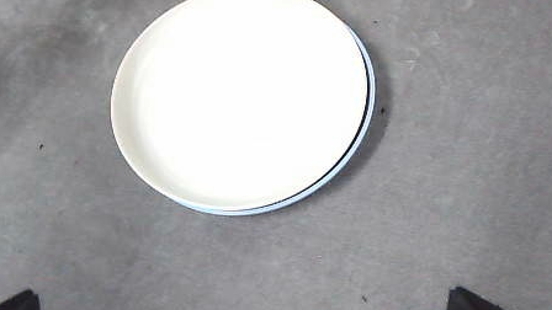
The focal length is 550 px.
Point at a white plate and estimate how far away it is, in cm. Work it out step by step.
Location: (239, 92)
Edge pixels: (163, 192), (317, 4)
Span in pixels = √((317 - 163)² + (192 - 4)²) = 243 px
Real span ≈ 19.9 cm
Depth = focal length × real span / span in pixels = 550 × 19.9 / 243 = 45.0 cm
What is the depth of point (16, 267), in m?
0.453
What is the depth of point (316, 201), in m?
0.414
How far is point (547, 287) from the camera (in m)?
0.348
